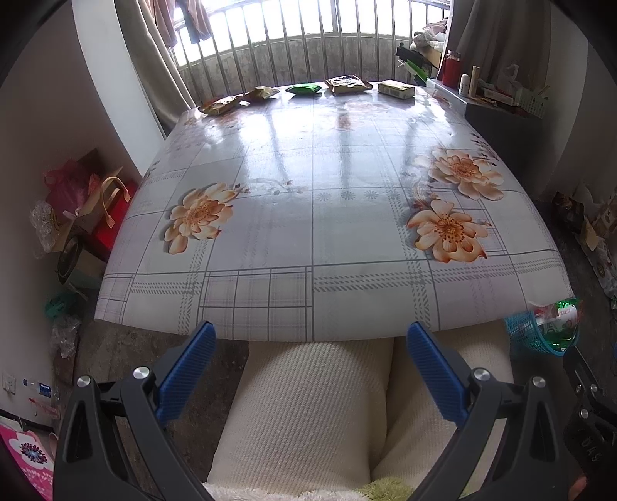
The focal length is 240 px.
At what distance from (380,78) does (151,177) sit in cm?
211.8

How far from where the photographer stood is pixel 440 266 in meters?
0.182

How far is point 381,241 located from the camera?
0.665ft

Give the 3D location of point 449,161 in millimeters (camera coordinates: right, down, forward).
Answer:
(194, -135, 264)

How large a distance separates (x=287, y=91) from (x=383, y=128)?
11.20 inches

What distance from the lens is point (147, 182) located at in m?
0.327

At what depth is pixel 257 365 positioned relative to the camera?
0.177m

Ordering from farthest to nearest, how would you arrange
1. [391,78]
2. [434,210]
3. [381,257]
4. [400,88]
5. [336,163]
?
[391,78] > [400,88] > [336,163] > [434,210] > [381,257]

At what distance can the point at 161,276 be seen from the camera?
0.210 meters

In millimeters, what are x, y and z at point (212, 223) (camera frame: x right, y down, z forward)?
(-103, -39, 241)

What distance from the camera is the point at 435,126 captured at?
323 millimetres

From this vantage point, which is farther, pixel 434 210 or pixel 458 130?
pixel 458 130

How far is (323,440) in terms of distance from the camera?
137 mm

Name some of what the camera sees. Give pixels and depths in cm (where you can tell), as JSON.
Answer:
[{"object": "yellow-brown packet", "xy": [221, 105], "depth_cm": 46.0}, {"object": "green packet", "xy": [304, 89], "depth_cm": 44.2}, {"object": "table", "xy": [308, 215], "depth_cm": 22.9}, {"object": "brown packet", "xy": [348, 84], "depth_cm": 43.2}, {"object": "window bars", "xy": [308, 42]}, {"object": "small pale box", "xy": [396, 89], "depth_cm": 39.5}]

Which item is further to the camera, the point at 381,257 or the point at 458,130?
the point at 458,130

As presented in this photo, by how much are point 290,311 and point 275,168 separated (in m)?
0.187

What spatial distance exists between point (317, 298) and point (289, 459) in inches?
5.17

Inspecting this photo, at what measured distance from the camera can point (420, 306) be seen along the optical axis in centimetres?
16.8
